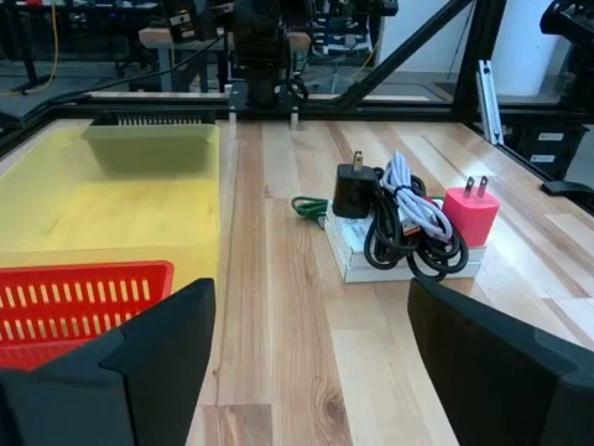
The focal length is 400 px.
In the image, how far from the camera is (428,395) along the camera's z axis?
249 mm

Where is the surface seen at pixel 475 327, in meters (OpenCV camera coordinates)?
(0.034, 0.020, 0.078)

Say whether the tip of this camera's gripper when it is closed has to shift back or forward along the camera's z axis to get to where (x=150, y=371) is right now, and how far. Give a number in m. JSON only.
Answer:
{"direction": "back", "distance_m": 0.045}

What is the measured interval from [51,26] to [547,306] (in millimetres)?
5496

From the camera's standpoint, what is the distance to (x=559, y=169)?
32.13 inches

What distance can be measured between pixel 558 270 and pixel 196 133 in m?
0.40

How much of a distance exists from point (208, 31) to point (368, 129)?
32.5 cm

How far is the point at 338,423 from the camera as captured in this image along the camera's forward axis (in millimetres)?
230

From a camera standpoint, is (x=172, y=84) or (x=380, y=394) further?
(x=172, y=84)

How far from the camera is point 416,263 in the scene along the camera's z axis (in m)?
0.32

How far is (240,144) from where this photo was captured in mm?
617

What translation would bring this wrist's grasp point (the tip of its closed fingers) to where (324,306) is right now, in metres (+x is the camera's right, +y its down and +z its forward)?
(0.016, 0.045, 0.204)

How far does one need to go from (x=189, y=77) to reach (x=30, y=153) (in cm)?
250.9

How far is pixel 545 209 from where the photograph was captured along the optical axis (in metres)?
0.47

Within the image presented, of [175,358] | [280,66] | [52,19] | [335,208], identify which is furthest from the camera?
[52,19]

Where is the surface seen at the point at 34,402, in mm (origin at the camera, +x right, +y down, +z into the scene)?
(-26, 18, 38)

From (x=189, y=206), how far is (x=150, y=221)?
0.161 feet

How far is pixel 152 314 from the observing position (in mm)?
80

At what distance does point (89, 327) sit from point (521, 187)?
51.4 centimetres

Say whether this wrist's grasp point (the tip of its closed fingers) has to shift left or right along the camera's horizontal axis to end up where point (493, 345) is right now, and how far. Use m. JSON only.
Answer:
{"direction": "right", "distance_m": 0.030}

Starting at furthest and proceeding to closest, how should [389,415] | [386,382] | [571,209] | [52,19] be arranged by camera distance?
[52,19] → [571,209] → [386,382] → [389,415]

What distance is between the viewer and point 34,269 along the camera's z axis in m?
0.24

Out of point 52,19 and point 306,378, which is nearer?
point 306,378

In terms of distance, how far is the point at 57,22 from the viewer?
427.6cm

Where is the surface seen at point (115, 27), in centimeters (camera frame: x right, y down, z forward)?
(-204.7, -220.0, 441.6)

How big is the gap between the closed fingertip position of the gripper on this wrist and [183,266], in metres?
0.17
